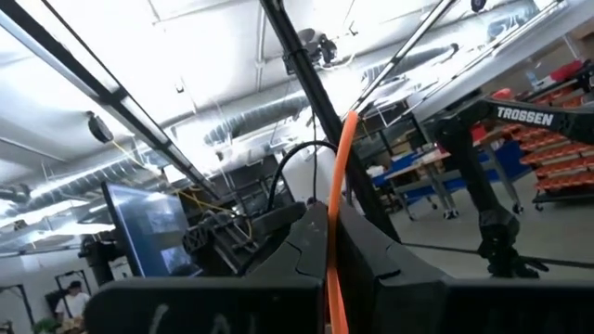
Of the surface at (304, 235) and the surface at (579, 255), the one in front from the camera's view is the surface at (304, 235).
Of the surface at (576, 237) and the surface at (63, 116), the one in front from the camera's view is the surface at (576, 237).
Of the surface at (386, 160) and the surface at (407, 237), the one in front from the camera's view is the surface at (407, 237).
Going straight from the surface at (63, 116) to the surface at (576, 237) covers 5.0 m.
